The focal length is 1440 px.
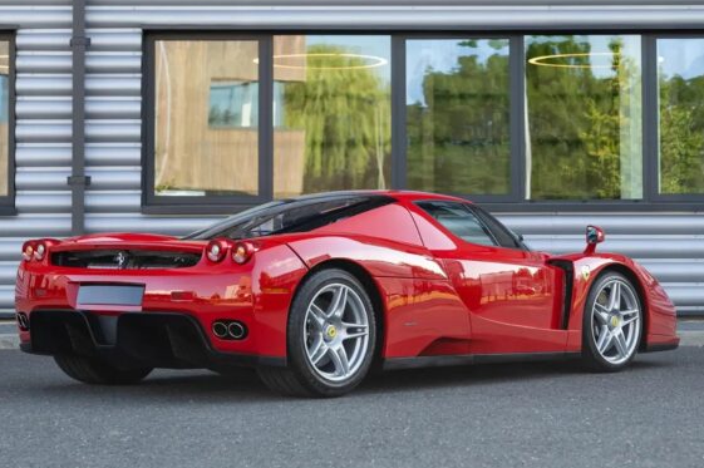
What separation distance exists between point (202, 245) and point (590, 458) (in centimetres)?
240

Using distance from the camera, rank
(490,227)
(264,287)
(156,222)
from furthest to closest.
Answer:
1. (156,222)
2. (490,227)
3. (264,287)

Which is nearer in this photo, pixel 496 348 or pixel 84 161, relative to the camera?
pixel 496 348

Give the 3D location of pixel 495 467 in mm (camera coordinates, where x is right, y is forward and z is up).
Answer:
(490, 4939, -800)

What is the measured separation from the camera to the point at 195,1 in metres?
12.8

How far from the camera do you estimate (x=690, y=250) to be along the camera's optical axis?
1274cm

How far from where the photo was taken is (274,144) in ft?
42.5

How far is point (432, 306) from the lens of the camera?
742cm

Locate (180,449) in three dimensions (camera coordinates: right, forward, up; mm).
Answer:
(-636, 5329, -799)

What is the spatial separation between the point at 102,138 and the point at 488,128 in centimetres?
348

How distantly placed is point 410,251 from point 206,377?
176cm

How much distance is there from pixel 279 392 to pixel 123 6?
6599 millimetres

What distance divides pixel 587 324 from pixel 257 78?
17.9 ft

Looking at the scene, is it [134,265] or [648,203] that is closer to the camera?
[134,265]

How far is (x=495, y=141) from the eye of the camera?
43.0 feet

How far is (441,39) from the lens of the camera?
42.8 feet

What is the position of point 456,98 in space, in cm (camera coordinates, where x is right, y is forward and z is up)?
(95, 1314, 124)

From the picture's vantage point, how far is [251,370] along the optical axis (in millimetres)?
7884

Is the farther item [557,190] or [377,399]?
[557,190]

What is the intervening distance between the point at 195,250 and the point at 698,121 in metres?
7.63

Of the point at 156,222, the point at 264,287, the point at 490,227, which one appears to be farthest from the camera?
the point at 156,222

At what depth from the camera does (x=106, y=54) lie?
12.7 m

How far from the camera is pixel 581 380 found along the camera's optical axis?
806cm
